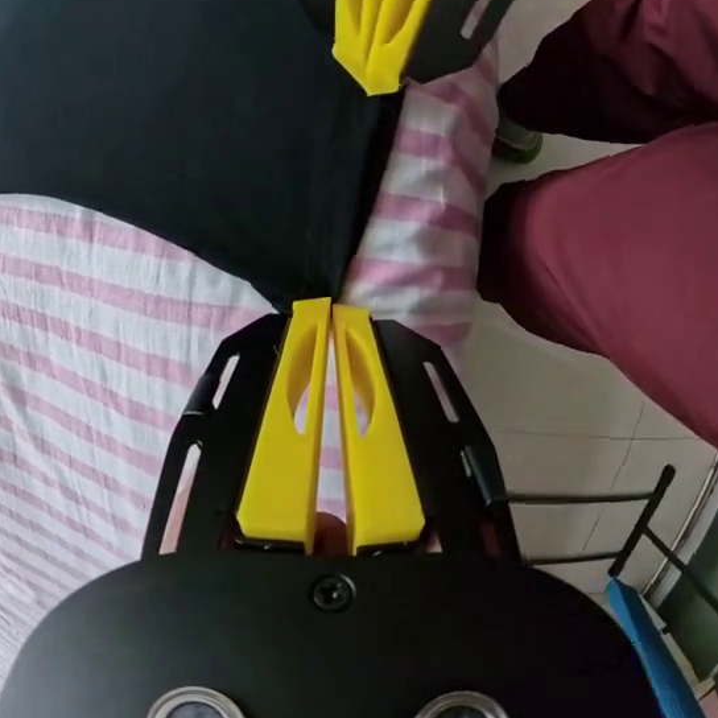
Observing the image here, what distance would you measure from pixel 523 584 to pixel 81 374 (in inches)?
10.74

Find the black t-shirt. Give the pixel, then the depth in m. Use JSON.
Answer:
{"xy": [131, 20], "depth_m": 0.138}

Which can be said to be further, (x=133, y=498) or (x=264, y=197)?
(x=133, y=498)

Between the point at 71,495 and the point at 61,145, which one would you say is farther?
the point at 71,495

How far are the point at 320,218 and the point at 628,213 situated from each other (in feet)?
0.60

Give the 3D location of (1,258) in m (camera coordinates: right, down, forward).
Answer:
(-0.267, -0.067, 0.190)

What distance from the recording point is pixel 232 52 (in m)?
0.15

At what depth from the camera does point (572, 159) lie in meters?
0.68

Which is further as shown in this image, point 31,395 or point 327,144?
point 31,395

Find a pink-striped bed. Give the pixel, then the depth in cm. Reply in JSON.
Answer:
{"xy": [11, 403], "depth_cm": 22.6}

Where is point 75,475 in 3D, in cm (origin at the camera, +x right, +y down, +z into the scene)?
(-22.2, 10.2, 24.0)

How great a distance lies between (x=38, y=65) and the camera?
14.3cm

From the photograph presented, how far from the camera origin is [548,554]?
0.96 m

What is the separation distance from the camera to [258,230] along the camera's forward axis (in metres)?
0.18

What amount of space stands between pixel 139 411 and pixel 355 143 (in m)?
0.21

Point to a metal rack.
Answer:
(655, 504)

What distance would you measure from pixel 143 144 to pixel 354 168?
0.12 meters

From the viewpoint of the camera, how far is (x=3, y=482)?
0.25 meters

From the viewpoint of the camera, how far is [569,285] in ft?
0.83

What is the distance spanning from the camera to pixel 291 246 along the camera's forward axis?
0.591 ft
